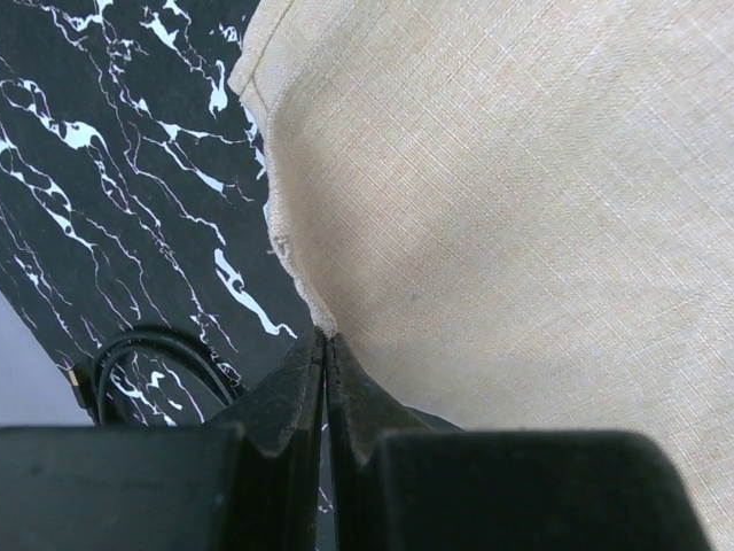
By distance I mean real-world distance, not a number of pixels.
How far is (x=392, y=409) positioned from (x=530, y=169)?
10.2 cm

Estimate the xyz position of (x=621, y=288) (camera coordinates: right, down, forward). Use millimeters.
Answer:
(80, 4, 162)

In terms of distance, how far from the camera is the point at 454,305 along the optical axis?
0.596ft

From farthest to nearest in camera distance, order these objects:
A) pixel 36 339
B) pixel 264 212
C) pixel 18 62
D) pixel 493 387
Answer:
pixel 36 339 > pixel 18 62 > pixel 264 212 > pixel 493 387

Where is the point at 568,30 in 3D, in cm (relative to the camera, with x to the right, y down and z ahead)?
(5.6, -6.9, 14.3)

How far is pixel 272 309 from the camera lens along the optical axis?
242 mm

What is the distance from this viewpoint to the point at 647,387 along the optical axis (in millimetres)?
166

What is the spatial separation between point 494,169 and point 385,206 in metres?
0.039

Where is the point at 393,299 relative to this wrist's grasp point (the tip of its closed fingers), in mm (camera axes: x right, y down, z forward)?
(23, -10, 38)

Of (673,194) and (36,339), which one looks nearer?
(673,194)

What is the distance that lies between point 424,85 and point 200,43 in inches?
4.19

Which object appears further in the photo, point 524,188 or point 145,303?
point 145,303

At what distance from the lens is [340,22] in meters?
0.163

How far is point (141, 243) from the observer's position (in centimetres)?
26.6

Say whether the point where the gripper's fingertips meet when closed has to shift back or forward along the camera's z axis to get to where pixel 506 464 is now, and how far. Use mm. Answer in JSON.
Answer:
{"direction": "back", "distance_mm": 116}

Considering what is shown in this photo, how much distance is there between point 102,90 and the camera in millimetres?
239

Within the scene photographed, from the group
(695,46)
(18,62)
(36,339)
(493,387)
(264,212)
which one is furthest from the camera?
(36,339)

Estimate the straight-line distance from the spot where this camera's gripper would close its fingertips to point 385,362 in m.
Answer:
0.054

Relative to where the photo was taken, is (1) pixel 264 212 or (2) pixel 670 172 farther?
(1) pixel 264 212

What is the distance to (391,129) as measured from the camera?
0.171m

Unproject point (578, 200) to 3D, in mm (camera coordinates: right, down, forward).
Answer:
(65, -23, 158)

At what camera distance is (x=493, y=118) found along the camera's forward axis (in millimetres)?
158

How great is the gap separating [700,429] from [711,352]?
2.6cm

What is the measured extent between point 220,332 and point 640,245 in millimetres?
199

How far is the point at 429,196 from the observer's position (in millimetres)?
172

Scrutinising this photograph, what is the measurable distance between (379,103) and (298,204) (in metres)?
0.048

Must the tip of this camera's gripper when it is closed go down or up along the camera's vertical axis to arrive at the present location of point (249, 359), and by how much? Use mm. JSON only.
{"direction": "down", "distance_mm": 26}
